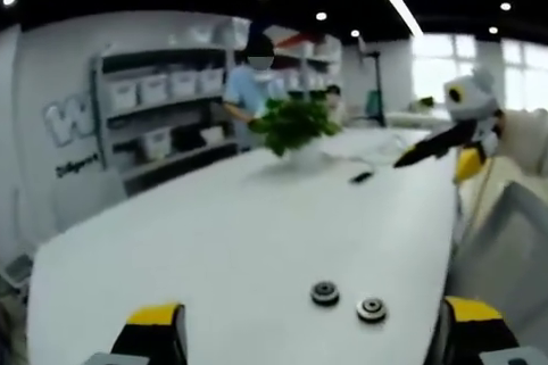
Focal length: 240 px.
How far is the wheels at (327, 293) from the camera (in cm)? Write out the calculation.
Physical size ≈ 4.2 cm
Endpoints: (310, 293), (339, 293)
Size in the image = 339 - 310 = 29 px
Depth = focal length · physical size / size in the image = 240 · 4.2 / 29 = 34.8 cm
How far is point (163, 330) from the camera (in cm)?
7.1
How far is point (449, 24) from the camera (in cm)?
355.1
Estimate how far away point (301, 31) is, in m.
3.81
